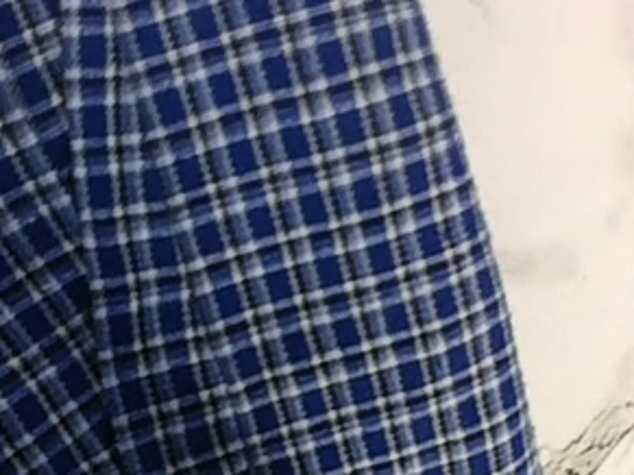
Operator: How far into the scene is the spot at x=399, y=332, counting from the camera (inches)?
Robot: 4.0 inches
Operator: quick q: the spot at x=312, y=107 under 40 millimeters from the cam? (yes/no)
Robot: No
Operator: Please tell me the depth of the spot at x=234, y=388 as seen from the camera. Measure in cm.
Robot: 9.6 centimeters
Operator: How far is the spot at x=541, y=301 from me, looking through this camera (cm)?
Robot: 12.8 centimeters
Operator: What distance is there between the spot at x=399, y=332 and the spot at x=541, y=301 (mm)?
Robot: 39 millimeters
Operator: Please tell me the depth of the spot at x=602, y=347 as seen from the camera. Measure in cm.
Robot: 13.6 centimeters
